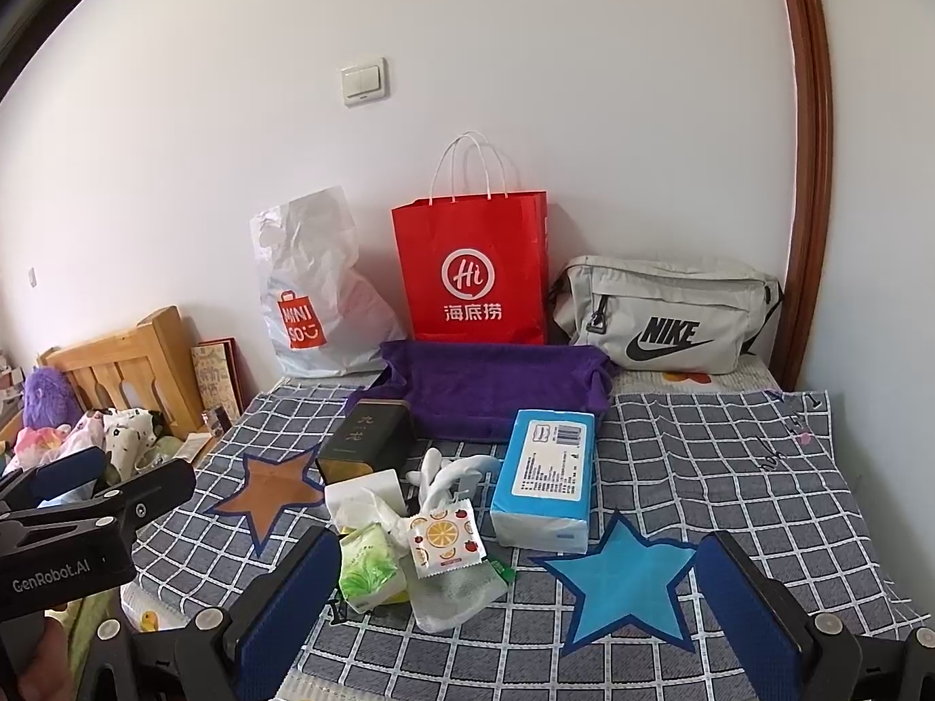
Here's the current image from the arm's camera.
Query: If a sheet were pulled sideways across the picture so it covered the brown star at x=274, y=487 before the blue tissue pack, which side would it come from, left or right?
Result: left
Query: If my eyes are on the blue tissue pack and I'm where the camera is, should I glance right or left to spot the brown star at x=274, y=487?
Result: left
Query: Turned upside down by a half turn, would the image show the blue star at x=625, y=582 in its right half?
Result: no
